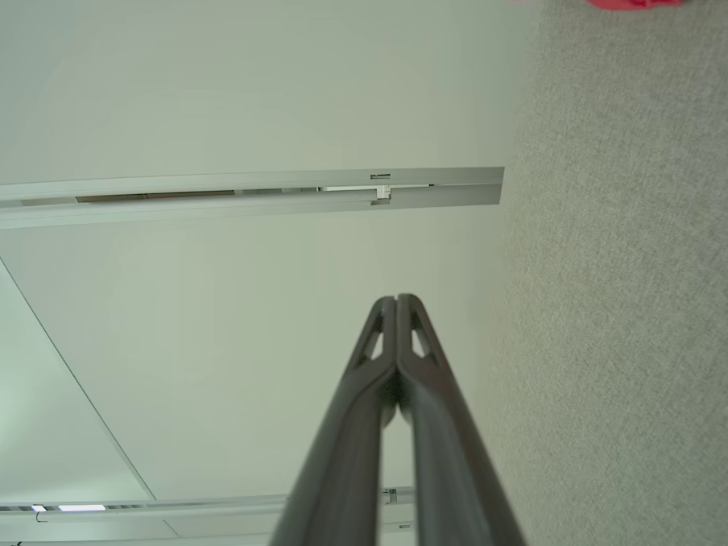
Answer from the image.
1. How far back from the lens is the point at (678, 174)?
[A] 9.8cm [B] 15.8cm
B
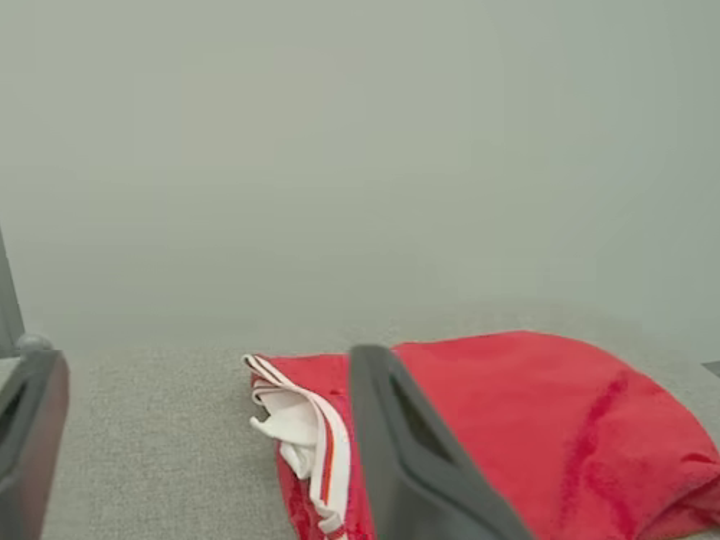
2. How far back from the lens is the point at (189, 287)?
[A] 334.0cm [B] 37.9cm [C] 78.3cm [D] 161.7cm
C
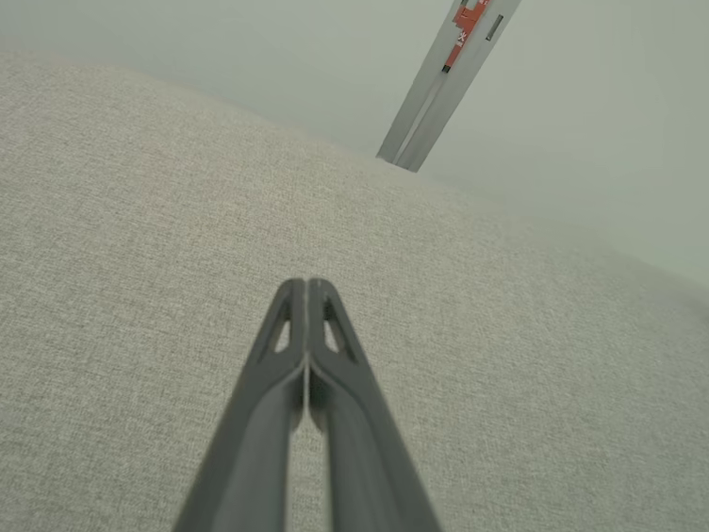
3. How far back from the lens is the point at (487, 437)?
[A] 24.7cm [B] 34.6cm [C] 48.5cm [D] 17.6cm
A
